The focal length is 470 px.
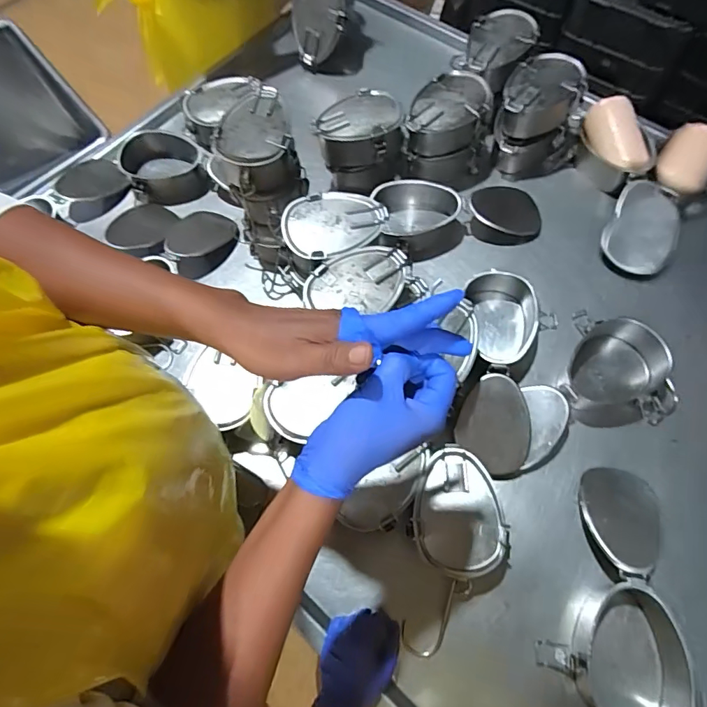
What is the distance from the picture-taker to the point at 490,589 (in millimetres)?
655

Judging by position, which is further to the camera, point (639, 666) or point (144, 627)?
point (639, 666)

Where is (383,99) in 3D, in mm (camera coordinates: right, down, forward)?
(55, -457, 850)

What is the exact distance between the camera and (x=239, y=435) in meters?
0.704

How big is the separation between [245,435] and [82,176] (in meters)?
0.639

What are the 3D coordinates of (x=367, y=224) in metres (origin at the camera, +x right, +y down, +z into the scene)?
(0.023, -0.207, 0.759)

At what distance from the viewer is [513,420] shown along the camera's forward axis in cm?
69.8

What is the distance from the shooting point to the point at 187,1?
109.7 cm

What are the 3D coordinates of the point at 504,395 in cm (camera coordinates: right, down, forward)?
(22.8, 6.3, 71.4)

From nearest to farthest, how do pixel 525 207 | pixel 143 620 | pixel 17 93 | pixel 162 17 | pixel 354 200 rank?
pixel 143 620 < pixel 354 200 < pixel 525 207 < pixel 162 17 < pixel 17 93

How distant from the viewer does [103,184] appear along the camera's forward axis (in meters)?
0.936

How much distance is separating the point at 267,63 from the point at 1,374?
112.2 centimetres

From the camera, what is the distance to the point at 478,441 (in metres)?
0.696

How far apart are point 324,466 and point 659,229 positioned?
2.546 feet

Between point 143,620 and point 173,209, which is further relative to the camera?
point 173,209

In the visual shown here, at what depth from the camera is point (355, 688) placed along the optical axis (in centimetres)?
56.3

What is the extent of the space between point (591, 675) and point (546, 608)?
8.6cm

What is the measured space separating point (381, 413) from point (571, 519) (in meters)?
0.479

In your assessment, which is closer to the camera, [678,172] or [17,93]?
[678,172]

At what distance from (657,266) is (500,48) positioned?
0.498m

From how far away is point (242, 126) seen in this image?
2.459 ft

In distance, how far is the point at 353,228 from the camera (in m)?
0.752

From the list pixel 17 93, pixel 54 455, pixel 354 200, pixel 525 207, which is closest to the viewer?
pixel 54 455
